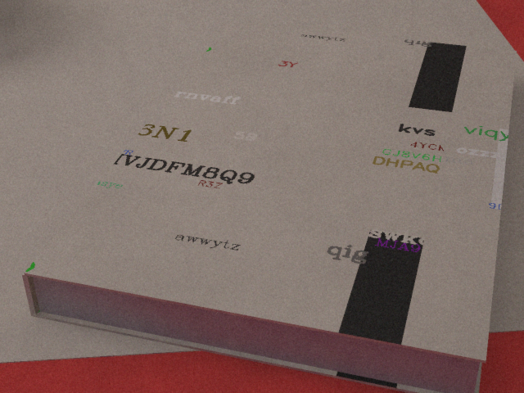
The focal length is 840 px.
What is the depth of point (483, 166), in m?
0.330
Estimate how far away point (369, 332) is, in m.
0.253
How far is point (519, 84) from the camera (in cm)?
43.0
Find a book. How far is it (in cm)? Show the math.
Position in the image: (303, 211)
Edge pixels: (95, 184), (499, 225)
Span in the image = √((499 - 95)² + (225 - 184)²) = 406 px
Physical span ≈ 15.1 cm
Distance = focal length × physical span / span in the image = 840 × 15.1 / 406 = 31.2 cm
